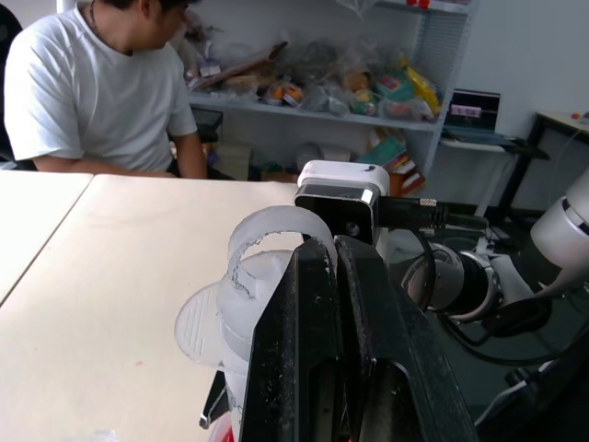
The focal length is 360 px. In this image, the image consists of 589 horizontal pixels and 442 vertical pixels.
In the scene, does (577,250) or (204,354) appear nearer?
(204,354)

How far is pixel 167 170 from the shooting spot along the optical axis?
1022 mm

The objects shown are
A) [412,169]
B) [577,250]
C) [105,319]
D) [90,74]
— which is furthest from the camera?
[412,169]

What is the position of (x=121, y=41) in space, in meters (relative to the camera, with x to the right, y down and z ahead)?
(-0.386, -0.410, 0.799)

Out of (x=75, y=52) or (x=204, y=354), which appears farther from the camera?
(x=75, y=52)

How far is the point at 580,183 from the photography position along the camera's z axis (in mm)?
276

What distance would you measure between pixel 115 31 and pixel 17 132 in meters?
0.306

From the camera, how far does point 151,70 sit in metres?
0.870

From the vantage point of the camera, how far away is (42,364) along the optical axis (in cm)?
30.2

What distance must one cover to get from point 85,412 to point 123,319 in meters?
0.100

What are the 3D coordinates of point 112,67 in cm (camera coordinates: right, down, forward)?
(-40.7, -35.4, 80.4)

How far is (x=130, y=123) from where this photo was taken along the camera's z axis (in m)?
0.877

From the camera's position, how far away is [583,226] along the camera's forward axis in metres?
0.270

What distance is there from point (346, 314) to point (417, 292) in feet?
0.721

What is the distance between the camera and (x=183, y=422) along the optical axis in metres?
0.277

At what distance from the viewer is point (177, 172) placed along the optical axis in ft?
3.493

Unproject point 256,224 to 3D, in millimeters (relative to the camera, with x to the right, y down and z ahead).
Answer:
(-11, 0, 104)

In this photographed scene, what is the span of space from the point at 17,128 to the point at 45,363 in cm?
69.2

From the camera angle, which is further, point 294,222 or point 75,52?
point 75,52

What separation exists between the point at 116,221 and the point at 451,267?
1.434ft

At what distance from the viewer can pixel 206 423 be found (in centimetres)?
18.9

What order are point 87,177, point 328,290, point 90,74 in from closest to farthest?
1. point 328,290
2. point 87,177
3. point 90,74
